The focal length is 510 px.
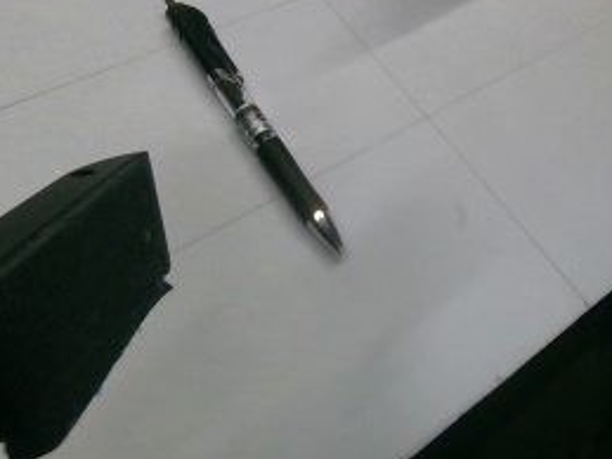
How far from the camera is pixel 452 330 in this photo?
0.615ft

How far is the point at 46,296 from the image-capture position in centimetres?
6.8

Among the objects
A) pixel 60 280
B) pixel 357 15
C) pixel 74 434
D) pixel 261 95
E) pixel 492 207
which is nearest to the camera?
pixel 60 280

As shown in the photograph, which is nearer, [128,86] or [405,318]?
[405,318]

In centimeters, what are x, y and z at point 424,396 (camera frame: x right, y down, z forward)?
(4.2, 5.9, 17.7)

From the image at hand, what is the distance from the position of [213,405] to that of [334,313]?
0.051m

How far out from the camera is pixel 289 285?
0.637 feet

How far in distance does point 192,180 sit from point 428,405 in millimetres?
124

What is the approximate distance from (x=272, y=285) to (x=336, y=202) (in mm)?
43

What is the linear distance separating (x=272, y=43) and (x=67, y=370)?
0.203 metres

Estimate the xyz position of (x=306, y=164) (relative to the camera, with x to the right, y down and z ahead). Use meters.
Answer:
(0.001, -0.027, 0.217)

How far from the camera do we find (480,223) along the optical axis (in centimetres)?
20.6

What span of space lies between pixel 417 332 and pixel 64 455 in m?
0.119

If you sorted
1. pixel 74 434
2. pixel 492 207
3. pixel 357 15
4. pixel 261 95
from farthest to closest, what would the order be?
pixel 357 15
pixel 261 95
pixel 492 207
pixel 74 434

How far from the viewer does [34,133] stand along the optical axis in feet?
0.724

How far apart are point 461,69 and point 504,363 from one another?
14.1 cm

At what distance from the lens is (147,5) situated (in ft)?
0.831

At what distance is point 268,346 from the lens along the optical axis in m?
0.184

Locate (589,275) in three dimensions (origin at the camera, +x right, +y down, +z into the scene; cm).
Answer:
(11.7, 1.9, 19.7)

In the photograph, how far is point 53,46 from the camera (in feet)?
0.789

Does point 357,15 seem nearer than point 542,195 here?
No

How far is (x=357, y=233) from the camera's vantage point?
0.204 meters

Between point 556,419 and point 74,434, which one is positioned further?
point 556,419
